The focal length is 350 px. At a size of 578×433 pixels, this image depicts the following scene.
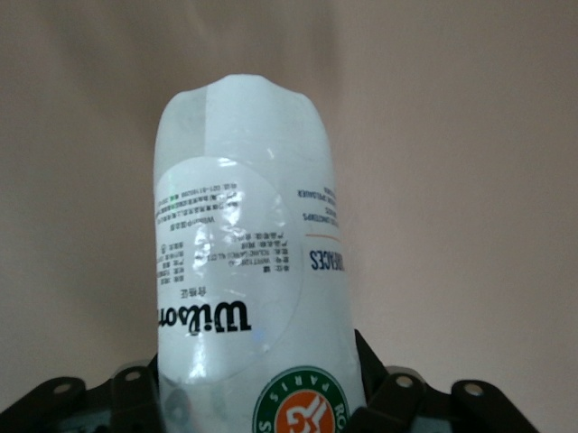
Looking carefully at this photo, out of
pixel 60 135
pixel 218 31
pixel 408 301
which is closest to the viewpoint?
pixel 218 31

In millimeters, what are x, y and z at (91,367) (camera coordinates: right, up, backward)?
(-189, -139, -328)

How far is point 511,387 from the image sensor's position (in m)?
0.365

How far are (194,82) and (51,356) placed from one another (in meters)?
0.286

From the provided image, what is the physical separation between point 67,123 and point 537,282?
0.376 meters

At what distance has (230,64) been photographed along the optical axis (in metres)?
0.203

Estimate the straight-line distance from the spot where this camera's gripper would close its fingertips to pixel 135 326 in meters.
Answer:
0.189

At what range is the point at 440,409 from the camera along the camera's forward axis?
104mm

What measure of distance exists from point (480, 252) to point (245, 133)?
0.779 ft

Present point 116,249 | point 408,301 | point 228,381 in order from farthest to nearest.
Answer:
1. point 408,301
2. point 116,249
3. point 228,381

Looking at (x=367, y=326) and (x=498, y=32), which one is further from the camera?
(x=367, y=326)

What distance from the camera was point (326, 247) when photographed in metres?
0.117

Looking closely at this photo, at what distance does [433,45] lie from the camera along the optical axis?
0.202 meters

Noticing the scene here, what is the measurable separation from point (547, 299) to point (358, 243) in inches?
7.35

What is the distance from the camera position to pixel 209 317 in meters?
0.102

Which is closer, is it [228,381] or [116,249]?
[228,381]

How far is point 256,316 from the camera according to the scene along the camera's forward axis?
10.1 centimetres

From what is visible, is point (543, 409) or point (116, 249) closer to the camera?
point (116, 249)

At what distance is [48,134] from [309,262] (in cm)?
20.5

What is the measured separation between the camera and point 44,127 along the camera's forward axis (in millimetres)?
217

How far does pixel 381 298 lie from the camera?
0.976ft

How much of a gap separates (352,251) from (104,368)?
26.0 centimetres

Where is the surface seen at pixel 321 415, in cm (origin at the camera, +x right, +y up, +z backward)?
(0.8, -5.5, -9.8)

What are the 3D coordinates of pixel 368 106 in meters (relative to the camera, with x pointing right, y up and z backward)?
(0.048, 0.071, -0.218)

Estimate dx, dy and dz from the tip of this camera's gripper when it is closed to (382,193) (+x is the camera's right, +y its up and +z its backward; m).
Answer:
(0.075, 0.081, -0.084)

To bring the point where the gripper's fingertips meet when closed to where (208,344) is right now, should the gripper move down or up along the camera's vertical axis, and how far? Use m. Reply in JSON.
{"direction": "up", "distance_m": 0.027}

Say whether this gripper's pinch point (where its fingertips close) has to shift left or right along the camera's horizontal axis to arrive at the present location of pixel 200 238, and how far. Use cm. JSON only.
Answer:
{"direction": "left", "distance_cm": 1.8}
